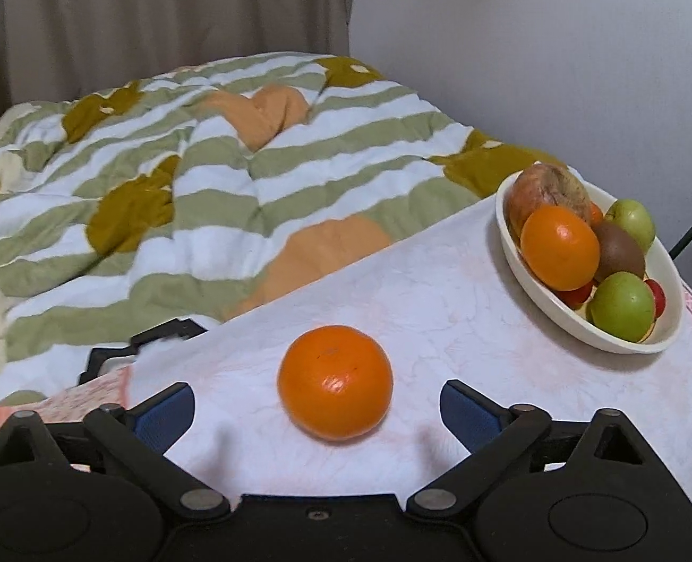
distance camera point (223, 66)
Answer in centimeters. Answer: Around 95 cm
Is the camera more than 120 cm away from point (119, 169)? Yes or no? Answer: No
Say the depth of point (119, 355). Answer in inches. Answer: Around 14 in
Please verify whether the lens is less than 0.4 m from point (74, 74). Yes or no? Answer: No
